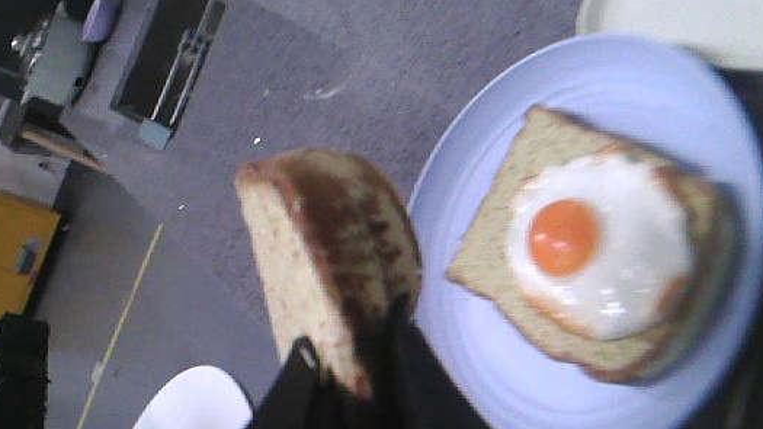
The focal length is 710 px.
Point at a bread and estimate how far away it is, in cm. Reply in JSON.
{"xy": [552, 138], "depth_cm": 35.3}
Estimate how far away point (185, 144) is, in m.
0.931
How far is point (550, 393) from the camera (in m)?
0.337
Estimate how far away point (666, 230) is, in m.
0.280
